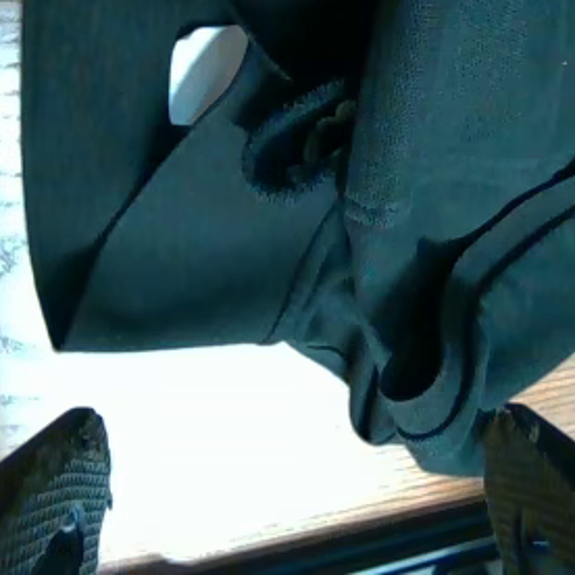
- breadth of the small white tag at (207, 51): 1.8 centimetres.
